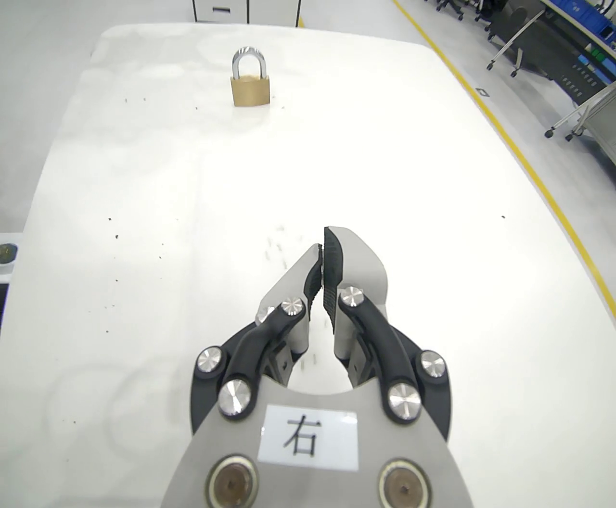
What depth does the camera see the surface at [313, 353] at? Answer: The camera sees the surface at [313, 353] at a depth of 16.9 cm.
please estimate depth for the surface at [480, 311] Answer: Measured from the camera, the surface at [480, 311] is 20.2 cm away.
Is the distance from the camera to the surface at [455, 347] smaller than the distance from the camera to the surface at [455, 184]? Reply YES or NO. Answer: YES
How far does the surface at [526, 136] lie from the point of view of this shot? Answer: Seen from the camera, the surface at [526, 136] lies at a depth of 171.9 cm.
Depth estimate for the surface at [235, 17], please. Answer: From where the picture was taken, the surface at [235, 17] is about 160.8 cm away.
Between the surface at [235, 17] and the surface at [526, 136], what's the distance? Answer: Measured point to point, the surface at [235, 17] and the surface at [526, 136] are 245.4 cm apart.
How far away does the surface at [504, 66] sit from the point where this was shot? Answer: From where the picture was taken, the surface at [504, 66] is about 232.8 cm away.
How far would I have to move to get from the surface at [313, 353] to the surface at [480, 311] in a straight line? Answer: The straight-line distance between the surface at [313, 353] and the surface at [480, 311] is 15.7 cm.
